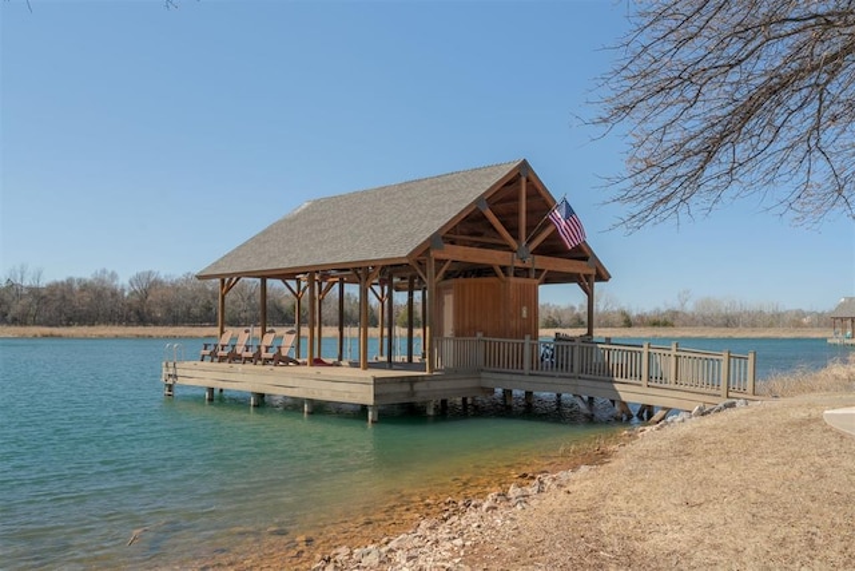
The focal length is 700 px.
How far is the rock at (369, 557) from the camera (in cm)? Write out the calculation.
Edges: (360, 567), (379, 549)
Actual span: about 25.4 cm
Span in the image = sqrt((379 - 360)^2 + (567 - 549)^2) = 26 px
Depth = focal length * actual span / span in the image = 700 * 25.4 / 26 = 683.8 cm
